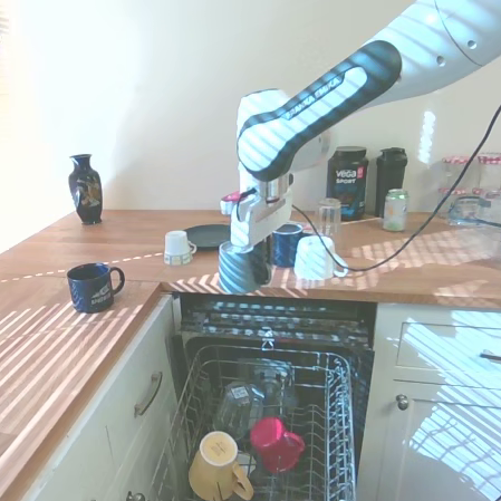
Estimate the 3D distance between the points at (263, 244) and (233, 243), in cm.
8.7
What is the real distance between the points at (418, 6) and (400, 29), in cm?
3.0
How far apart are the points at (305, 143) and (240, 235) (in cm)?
20.7
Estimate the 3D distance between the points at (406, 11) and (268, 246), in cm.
43.6
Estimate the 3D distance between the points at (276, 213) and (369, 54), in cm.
36.1
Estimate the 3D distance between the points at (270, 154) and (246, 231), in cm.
16.1
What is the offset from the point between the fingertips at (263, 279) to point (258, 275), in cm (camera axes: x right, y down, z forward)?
-1.3, -0.9, -0.9
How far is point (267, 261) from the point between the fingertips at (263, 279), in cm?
4.4
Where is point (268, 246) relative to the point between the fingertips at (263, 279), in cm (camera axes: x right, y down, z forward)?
0.3, -6.5, -3.1
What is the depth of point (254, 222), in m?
0.777
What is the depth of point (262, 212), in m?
0.798
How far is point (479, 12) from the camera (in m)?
0.456
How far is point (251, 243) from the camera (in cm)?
77.1
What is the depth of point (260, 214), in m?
0.791
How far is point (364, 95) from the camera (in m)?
0.531
